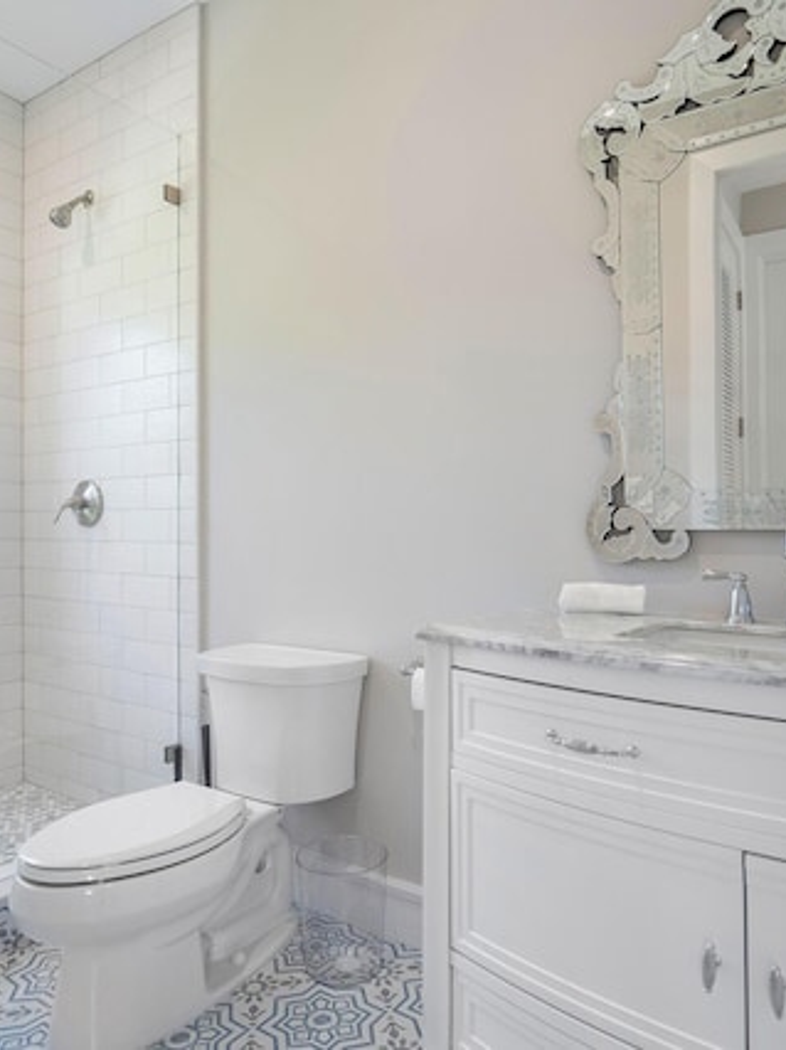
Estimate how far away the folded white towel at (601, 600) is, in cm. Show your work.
Opposite edges: (557, 596), (646, 600)
Physical size ≈ 18.0 cm
Size in pixels = sqrt((646 - 557)^2 + (600 - 596)^2) = 89 px
Focal length ≈ 730 px
Distance = focal length * physical size / size in pixels = 730 * 18.0 / 89 = 147.6 cm
